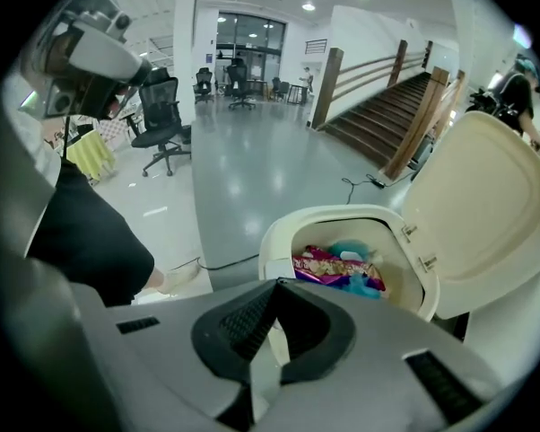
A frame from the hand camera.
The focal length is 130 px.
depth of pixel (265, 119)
203.2 cm
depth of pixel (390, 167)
113.2 cm
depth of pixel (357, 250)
24.2 cm
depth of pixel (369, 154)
143.6 cm
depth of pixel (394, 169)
110.2 cm
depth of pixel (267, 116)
223.3 cm
